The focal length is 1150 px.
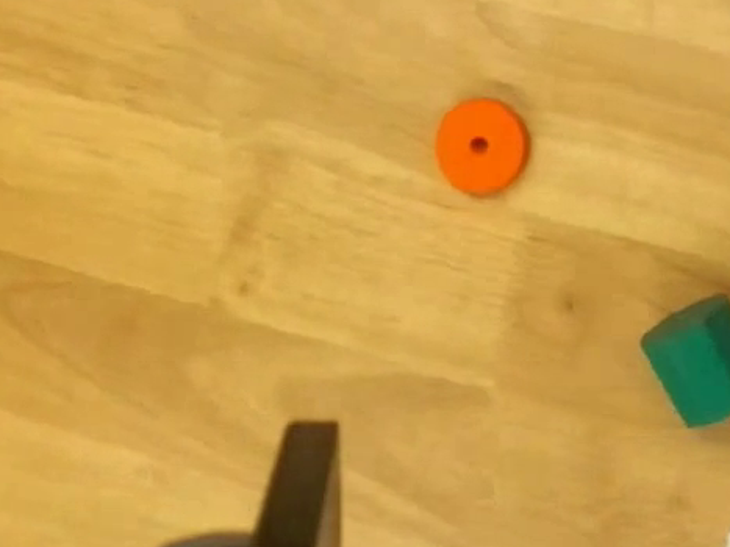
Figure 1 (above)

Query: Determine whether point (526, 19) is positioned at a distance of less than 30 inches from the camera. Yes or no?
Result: Yes.
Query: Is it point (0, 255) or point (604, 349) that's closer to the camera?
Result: Point (604, 349).
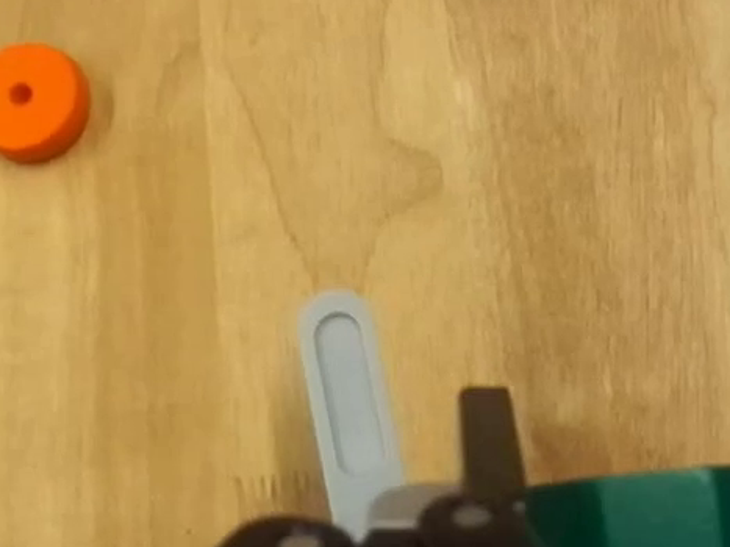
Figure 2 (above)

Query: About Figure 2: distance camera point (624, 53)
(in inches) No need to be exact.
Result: 13 inches.
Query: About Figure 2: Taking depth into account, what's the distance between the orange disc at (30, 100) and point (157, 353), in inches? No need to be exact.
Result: 4 inches.
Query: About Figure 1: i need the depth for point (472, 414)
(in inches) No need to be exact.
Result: 19 inches.
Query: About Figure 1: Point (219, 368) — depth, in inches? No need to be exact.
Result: 20 inches.
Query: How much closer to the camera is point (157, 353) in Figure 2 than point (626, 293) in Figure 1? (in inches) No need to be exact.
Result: 4 inches.
